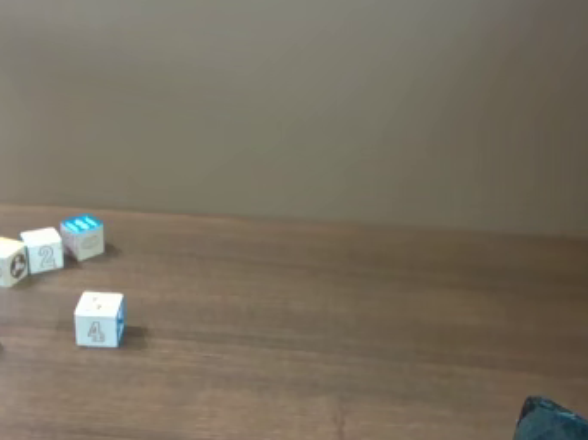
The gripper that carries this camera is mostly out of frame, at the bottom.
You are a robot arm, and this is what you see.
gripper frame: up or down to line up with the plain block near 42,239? down
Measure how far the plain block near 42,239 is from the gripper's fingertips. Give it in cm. 44.2
